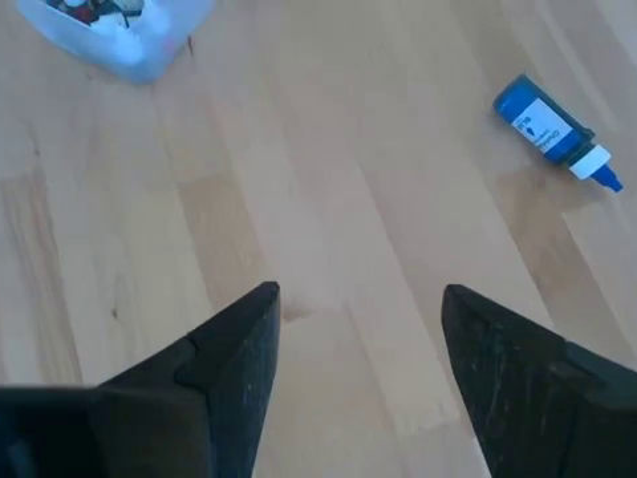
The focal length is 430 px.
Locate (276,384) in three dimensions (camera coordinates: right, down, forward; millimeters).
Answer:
(-29, 100, 295)

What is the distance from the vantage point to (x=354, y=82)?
1.209 feet

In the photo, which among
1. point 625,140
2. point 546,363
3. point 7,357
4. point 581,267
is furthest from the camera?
point 625,140

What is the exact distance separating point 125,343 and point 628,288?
0.376 metres

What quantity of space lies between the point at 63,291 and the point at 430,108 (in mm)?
321

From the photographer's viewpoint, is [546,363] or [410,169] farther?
[410,169]

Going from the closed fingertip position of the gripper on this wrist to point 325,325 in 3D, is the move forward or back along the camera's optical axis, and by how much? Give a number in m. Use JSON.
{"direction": "forward", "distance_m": 0.199}

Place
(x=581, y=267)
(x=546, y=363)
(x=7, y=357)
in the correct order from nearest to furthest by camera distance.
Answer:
(x=546, y=363) < (x=7, y=357) < (x=581, y=267)

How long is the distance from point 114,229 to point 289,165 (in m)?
0.141

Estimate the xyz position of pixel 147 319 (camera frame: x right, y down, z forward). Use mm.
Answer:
(-120, 57, 303)

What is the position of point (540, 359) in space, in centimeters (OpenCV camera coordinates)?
(3.5, 1.9, 6.7)

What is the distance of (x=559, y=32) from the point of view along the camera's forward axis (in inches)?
15.62

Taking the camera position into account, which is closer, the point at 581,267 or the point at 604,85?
the point at 581,267

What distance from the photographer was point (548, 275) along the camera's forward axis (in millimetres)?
327

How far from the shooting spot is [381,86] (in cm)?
36.9

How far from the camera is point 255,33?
1.241 feet

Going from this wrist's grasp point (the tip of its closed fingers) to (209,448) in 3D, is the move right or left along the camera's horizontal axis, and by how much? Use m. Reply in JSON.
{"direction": "left", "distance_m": 0.027}

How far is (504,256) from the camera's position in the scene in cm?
33.0

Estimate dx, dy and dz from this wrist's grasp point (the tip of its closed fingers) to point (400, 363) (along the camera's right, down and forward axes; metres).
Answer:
(0.046, 0.069, 0.194)

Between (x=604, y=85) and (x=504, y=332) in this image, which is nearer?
(x=504, y=332)

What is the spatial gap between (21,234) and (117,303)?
0.300 ft

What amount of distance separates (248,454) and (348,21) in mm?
389

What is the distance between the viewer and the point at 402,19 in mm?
392

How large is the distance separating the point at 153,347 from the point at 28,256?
116 mm

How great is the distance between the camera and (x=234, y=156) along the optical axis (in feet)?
1.125

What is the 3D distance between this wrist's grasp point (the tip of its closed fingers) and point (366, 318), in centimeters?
20.7

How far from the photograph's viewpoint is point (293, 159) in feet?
1.130
